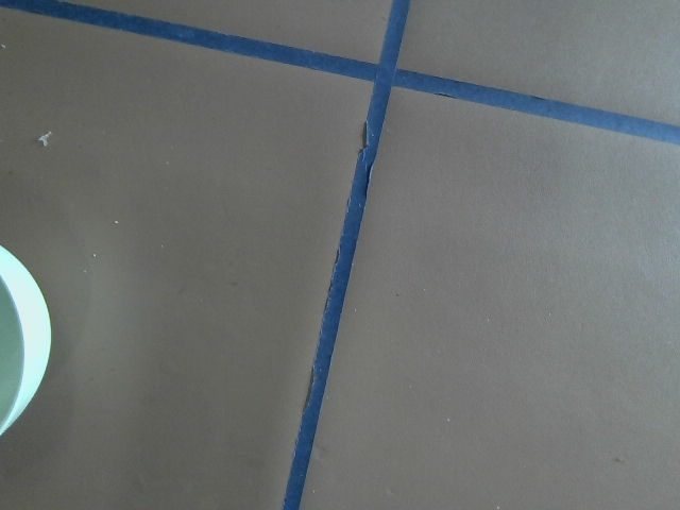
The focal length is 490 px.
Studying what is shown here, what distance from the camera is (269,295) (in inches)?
11.62

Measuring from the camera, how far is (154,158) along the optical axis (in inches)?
11.54

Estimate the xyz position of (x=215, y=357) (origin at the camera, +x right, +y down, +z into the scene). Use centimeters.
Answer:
(-7.7, 6.3, 29.9)

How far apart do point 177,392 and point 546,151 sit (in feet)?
0.862

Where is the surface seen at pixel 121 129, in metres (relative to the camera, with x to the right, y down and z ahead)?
(-0.131, -0.074, 0.293)

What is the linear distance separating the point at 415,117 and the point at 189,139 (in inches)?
5.28

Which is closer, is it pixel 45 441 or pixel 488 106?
pixel 488 106

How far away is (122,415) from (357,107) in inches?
9.27

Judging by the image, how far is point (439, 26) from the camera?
0.283 m

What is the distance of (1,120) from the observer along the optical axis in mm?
295

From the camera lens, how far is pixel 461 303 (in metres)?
0.291

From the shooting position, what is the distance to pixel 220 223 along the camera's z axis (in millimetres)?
294

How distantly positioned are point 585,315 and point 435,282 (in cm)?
9.1

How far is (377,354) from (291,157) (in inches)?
5.04

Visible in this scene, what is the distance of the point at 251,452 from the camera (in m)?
0.301

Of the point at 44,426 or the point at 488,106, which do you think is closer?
the point at 488,106

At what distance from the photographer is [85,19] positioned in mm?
290

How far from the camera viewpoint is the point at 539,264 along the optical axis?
28.9 centimetres

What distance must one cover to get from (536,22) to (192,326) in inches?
10.56

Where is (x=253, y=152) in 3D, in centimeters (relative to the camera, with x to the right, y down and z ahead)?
(-5.2, -6.0, 29.1)
